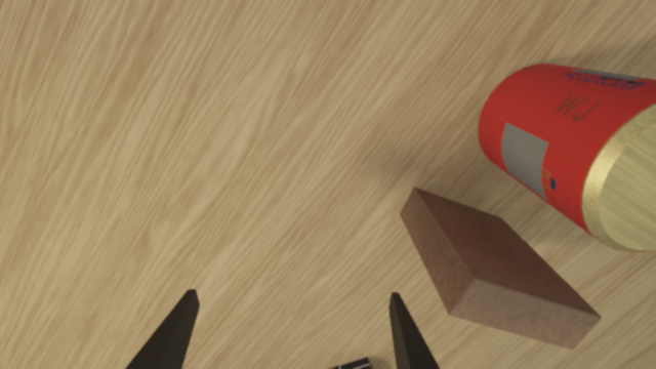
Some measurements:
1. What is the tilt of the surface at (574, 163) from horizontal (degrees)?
90
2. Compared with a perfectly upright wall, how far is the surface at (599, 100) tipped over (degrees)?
0
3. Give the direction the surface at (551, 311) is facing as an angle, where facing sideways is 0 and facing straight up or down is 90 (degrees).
90
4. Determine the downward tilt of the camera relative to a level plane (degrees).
66
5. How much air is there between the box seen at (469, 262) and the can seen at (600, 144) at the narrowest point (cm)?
4
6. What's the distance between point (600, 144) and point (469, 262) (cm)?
8
